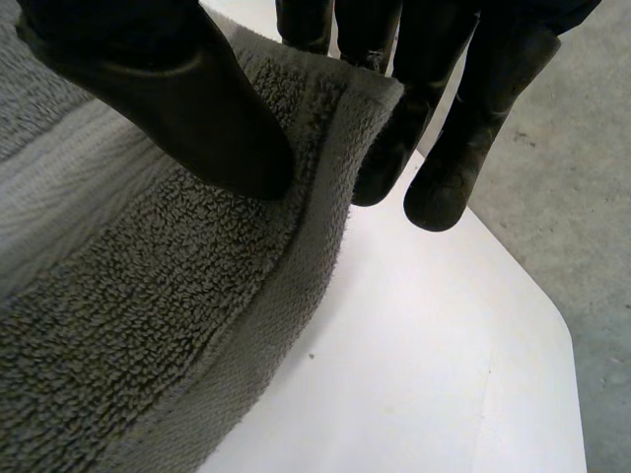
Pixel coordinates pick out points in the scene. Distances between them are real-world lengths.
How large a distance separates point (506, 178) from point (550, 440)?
0.310m

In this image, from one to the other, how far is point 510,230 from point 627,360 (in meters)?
0.228

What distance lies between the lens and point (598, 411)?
551mm

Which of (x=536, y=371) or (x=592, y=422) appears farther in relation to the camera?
(x=592, y=422)

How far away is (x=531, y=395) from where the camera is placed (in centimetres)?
34.1

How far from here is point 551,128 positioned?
18.05 inches

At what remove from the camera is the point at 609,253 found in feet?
1.561

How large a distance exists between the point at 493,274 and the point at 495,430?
20.4 centimetres

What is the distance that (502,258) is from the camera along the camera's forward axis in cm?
49.5

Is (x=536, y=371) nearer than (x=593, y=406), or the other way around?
(x=536, y=371)

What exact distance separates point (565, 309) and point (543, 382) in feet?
0.661

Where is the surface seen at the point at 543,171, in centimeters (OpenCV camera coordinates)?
(28.8, -7.6, 47.9)

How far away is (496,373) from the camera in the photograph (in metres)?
0.321

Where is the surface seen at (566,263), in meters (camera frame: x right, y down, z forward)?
(0.332, 0.040, 0.503)

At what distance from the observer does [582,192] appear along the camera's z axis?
0.467 m

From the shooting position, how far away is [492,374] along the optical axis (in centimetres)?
31.7
